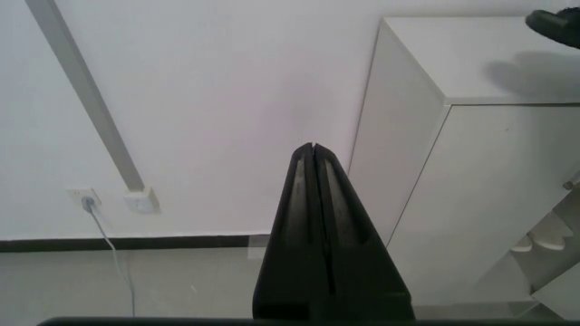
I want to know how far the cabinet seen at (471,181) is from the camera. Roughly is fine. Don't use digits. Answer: Three hundred seventy-eight millimetres.
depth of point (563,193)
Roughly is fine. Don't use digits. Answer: Four hundred thirteen millimetres.
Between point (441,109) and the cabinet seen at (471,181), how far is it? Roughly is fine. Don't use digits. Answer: One hundred twenty-five millimetres.
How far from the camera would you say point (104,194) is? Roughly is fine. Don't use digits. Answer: Seven hundred seventy-six millimetres.
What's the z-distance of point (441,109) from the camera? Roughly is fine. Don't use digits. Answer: Three hundred fourteen millimetres.
